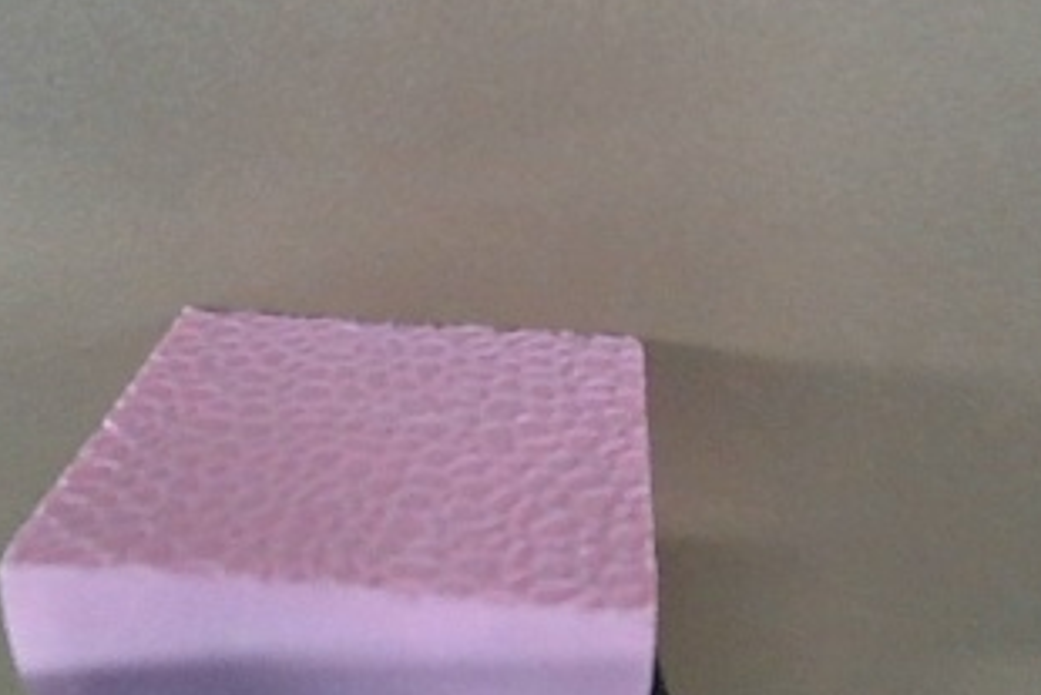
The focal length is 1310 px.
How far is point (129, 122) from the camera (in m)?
0.16
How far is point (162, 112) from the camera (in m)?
0.16
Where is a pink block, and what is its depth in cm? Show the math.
Position in the image: (330, 592)
Edge pixels: (21, 671), (649, 671)
Span in pixels = 649 - 21 = 628 px
Actual span ≈ 5.7 cm
Distance = focal length * actual span / span in pixels = 1310 * 5.7 / 628 = 11.9 cm
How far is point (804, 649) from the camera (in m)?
0.18
